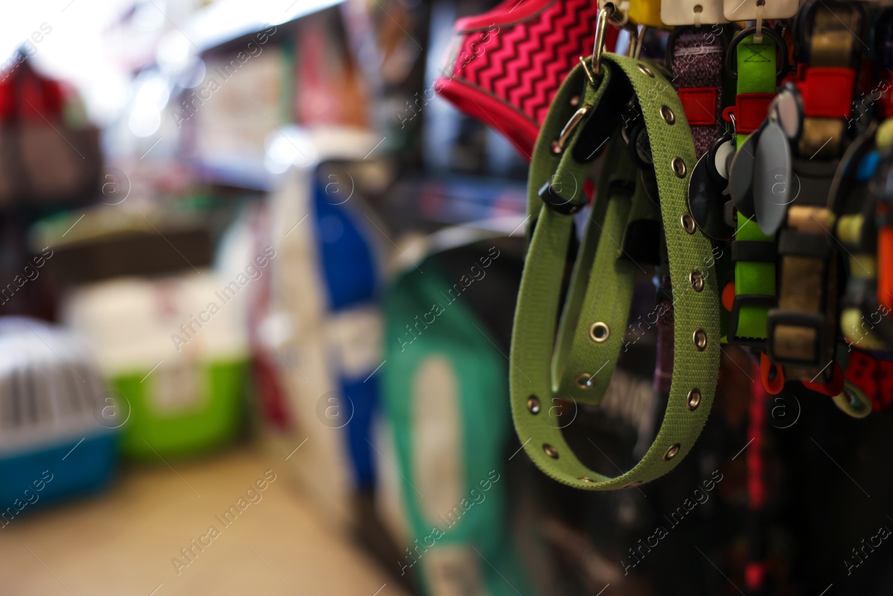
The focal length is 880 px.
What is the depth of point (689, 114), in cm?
56.6
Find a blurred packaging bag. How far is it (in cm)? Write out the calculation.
Location: (320, 317)
Edges: (316, 131), (330, 521)
Span in pixels = √((330 - 316)² + (521 - 131)²) = 390 px
Actual span ≈ 61.9 cm
Depth = focal length × actual span / span in pixels = 880 × 61.9 / 390 = 139.7 cm
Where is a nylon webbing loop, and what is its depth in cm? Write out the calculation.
Location: (610, 282)
Edges: (596, 486), (624, 57)
Span in pixels = √((624 - 596)² + (486 - 57)²) = 430 px
Actual span ≈ 28.9 cm
Depth = focal length × actual span / span in pixels = 880 × 28.9 / 430 = 59.1 cm
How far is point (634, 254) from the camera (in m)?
0.579
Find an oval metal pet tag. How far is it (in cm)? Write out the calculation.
Location: (772, 179)
Edges: (771, 235), (774, 119)
Span in pixels = √((774 - 771)² + (235 - 119)²) = 116 px
Actual span ≈ 6.5 cm
Depth = focal length × actual span / span in pixels = 880 × 6.5 / 116 = 49.3 cm
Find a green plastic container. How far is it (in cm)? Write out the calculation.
Location: (187, 420)
Edges: (126, 430), (244, 393)
Span in pixels = √((244 - 126)² + (430 - 393)²) = 124 px
Actual span ≈ 25.4 cm
Depth = focal length × actual span / span in pixels = 880 × 25.4 / 124 = 180.3 cm
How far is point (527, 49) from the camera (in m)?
0.662
